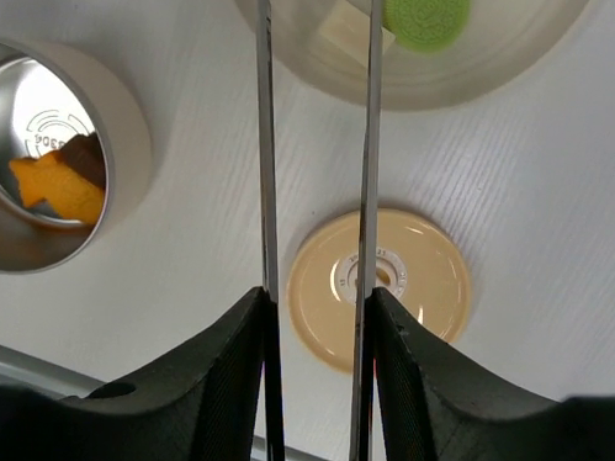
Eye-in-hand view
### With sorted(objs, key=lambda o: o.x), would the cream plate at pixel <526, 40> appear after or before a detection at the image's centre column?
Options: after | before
after

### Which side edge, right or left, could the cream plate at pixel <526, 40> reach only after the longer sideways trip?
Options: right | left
left

